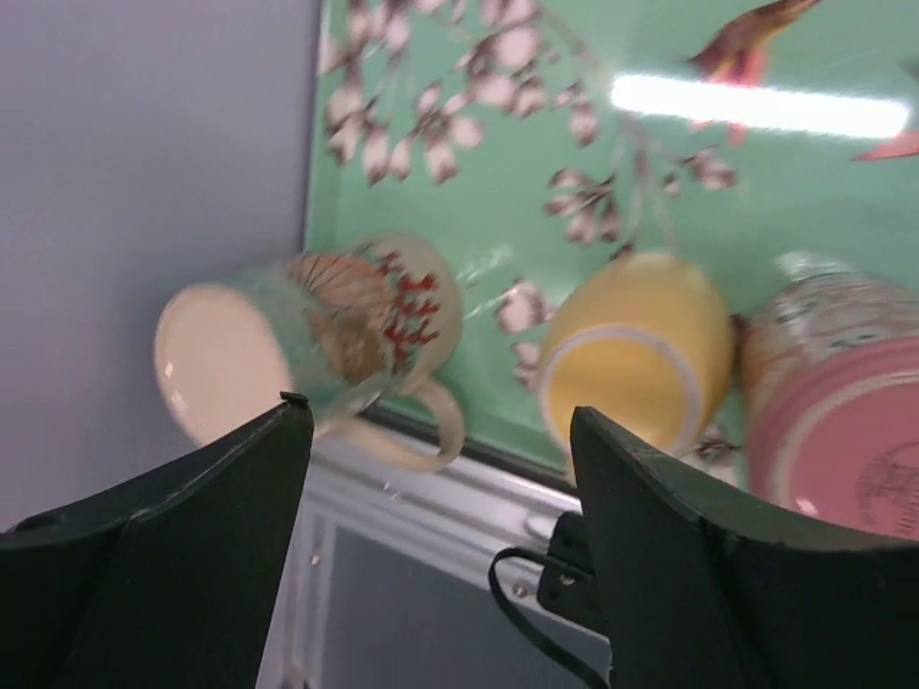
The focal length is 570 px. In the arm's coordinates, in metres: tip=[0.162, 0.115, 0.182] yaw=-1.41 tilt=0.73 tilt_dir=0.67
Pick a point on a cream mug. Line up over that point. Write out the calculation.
Cream mug: pixel (352, 326)
Spot straight below the gripper: (579, 307)
Offset right in the image ~ -0.077 m
Offset up in the image ~ 0.002 m
Image right, in the arm's axes = (cos(yaw), sin(yaw)) = (cos(-1.41), sin(-1.41)) = (0.160, -0.987)
Image up, in the arm's axes = (-sin(yaw), cos(yaw)) = (0.987, 0.160)
Move = offset right * image right + offset up * image up = -0.077 * (0.160, -0.987) + 0.002 * (0.987, 0.160) = (-0.010, 0.076) m
Goal = tip + move = (0.162, 0.115) + (-0.010, 0.076) = (0.152, 0.191) m
Length of the move = sqrt((-0.010)**2 + 0.076**2) = 0.077 m
Lined up before the move (within 0.02 m)? 0.077 >= 0.02, so no
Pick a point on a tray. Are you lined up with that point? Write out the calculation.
Tray: pixel (470, 115)
Spot straight below the gripper: (579, 307)
Offset right in the image ~ -0.062 m
Offset up in the image ~ 0.097 m
Image right, in the arm's axes = (cos(yaw), sin(yaw)) = (cos(-1.41), sin(-1.41)) = (0.160, -0.987)
Image up, in the arm's axes = (-sin(yaw), cos(yaw)) = (0.987, 0.160)
Move = offset right * image right + offset up * image up = -0.062 * (0.160, -0.987) + 0.097 * (0.987, 0.160) = (0.086, 0.077) m
Goal = tip + move = (0.162, 0.115) + (0.086, 0.077) = (0.248, 0.192) m
Length of the move = sqrt(0.086**2 + 0.077**2) = 0.115 m
Lined up (within 0.02 m)? 0.115 >= 0.02, so no
